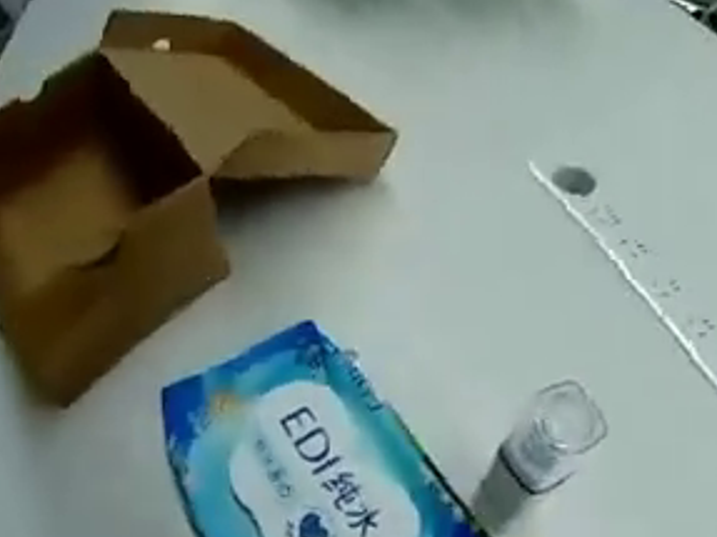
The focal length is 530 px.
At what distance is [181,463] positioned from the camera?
25.7cm

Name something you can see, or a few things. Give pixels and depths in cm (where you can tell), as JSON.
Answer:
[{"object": "small clear bottle", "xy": [545, 438]}, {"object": "blue wipes pack", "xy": [323, 493], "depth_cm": 24.2}]

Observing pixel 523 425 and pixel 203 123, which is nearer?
pixel 523 425

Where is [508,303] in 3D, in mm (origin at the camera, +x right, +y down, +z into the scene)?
(104, 24, 358)

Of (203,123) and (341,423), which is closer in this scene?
(341,423)

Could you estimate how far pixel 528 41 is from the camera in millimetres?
624

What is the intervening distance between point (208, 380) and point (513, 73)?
472 mm

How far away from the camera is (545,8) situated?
0.712 meters

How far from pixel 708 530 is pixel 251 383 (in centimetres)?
29.1

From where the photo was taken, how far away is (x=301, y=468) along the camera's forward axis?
250 mm

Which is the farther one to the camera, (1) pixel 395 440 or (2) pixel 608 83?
(2) pixel 608 83

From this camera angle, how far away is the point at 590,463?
0.280m

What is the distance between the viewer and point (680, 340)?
0.333 m

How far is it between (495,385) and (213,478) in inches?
7.10

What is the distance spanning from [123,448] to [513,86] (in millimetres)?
500

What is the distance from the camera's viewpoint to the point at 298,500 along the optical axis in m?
0.239

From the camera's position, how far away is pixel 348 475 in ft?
0.812

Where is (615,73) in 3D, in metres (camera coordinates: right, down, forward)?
(0.300, -0.265, 0.587)
